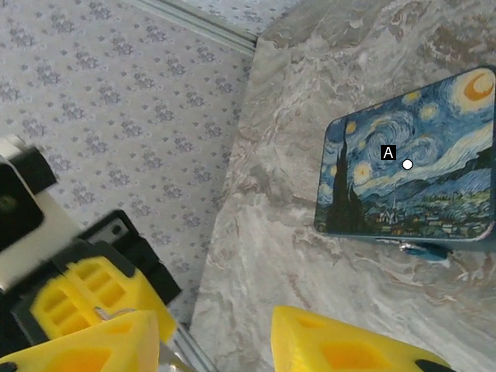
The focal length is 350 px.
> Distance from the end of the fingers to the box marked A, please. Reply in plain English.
0.258 meters, roughly.
